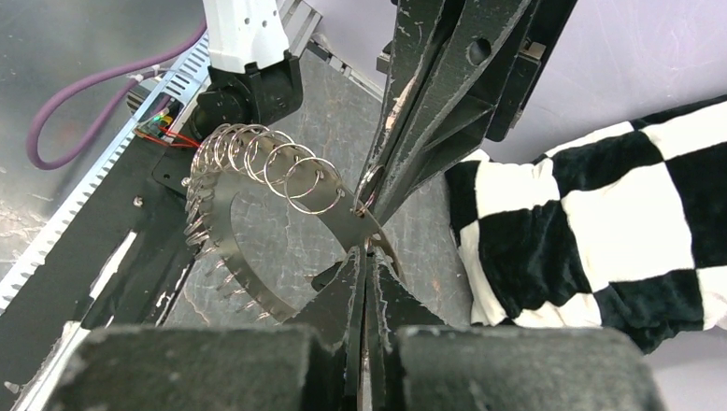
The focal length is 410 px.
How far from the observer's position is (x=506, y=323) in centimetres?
58.4

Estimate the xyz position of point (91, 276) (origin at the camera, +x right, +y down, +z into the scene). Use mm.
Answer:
(-252, 66, 374)

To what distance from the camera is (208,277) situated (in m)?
0.437

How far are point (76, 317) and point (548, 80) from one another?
0.727 meters

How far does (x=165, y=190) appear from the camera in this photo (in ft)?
1.444

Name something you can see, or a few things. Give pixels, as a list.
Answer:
- keyring [219,240]

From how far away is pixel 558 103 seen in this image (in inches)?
27.99

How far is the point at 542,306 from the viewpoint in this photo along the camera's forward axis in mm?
557

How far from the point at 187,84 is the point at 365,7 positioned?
1.052 ft

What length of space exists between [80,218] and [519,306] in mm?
538

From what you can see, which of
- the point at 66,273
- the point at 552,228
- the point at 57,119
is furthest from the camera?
the point at 552,228

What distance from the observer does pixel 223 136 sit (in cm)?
18.9

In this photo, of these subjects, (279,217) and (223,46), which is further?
(279,217)

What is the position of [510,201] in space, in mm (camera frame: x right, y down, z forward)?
(222, -6, 603)

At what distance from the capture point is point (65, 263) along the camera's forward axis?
36.7 centimetres

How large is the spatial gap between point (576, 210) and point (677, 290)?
16.4cm

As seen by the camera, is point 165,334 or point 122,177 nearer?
point 165,334

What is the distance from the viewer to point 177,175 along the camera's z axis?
447 mm
